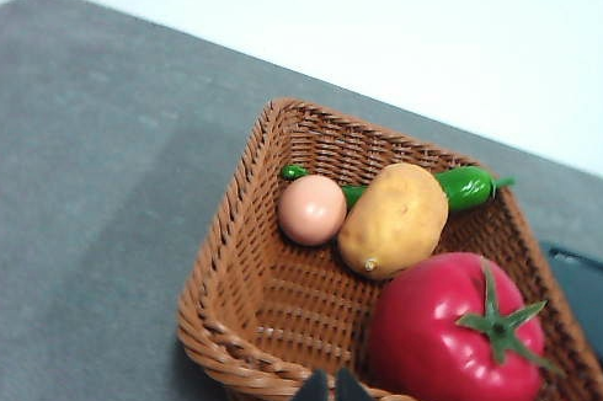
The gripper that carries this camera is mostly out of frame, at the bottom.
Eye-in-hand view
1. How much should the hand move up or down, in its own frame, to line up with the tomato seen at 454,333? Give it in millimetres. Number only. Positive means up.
-46
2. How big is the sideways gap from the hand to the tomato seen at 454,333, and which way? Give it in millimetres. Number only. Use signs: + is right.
52
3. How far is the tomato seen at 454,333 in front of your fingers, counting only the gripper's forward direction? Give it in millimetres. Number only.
107
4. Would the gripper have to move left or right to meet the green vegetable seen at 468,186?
right
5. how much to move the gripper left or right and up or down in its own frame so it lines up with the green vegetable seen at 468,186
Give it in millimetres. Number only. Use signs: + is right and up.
[99, -28]
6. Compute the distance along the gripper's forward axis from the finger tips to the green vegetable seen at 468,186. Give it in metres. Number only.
0.296
